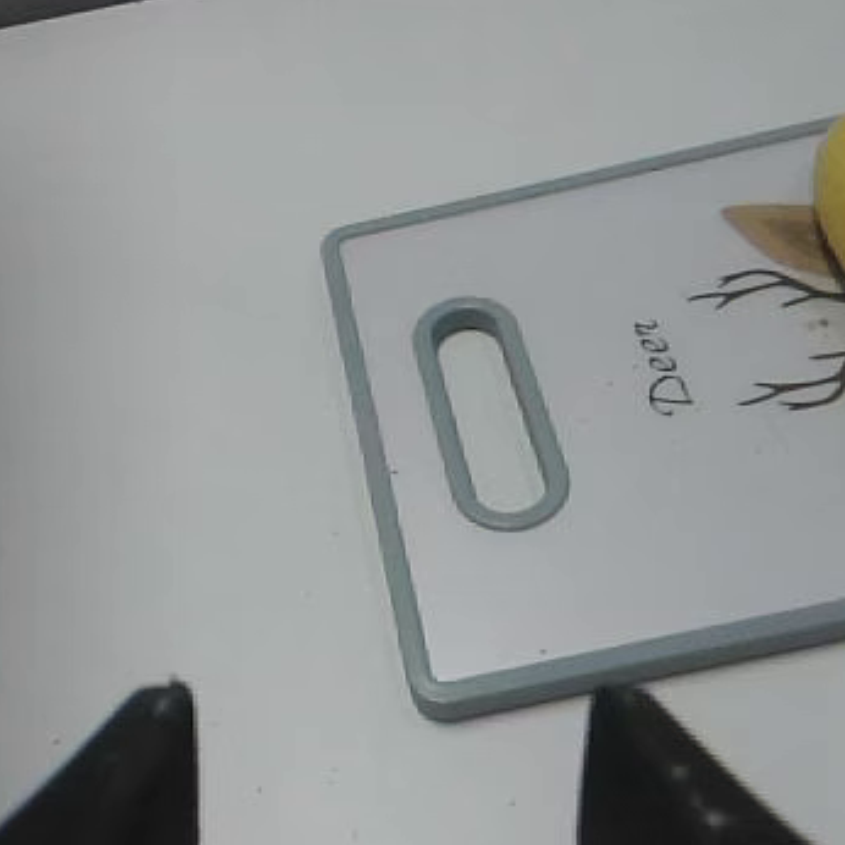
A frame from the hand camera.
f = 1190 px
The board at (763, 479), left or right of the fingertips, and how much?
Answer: Relative to the jaws, the side-to-side position of the board is 4.9 inches right.
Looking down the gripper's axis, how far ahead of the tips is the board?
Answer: In the gripper's forward direction, the gap from the tips to the board measures 10.4 inches.
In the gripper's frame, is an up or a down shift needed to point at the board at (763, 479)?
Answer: In the end effector's frame, the vertical direction toward the board at (763, 479) is down.
